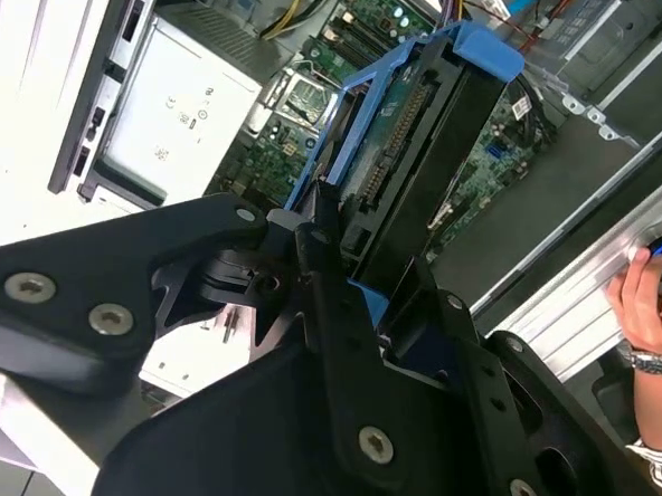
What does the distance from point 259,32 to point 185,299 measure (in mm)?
380

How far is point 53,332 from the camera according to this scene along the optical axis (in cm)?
6.2

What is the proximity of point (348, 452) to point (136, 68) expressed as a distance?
30.9 centimetres

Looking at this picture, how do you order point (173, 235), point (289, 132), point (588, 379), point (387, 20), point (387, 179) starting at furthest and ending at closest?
1. point (588, 379)
2. point (289, 132)
3. point (387, 20)
4. point (387, 179)
5. point (173, 235)

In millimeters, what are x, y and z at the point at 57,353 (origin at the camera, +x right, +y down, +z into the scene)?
(-38, 15, 62)

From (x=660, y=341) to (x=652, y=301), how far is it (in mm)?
63

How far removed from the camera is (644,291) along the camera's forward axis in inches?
18.77

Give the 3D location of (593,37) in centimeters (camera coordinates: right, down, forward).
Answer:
(24.2, -19.4, 40.4)

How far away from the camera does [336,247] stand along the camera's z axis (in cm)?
11.5

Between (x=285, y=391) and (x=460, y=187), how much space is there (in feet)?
1.42

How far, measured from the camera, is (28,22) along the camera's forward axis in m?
0.44

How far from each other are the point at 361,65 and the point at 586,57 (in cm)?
21.2

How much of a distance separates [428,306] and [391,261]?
19 mm

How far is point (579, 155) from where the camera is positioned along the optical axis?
1.219ft

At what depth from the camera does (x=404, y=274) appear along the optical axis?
0.13 meters

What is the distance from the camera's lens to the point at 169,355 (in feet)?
2.20

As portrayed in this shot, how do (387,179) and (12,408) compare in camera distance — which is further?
(387,179)

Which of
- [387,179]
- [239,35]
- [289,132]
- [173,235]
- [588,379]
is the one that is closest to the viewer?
[173,235]

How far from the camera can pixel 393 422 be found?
0.224ft

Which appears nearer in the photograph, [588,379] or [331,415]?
[331,415]

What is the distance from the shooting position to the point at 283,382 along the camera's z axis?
75mm

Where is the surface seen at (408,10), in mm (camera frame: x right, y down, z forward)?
(69, -210, 391)
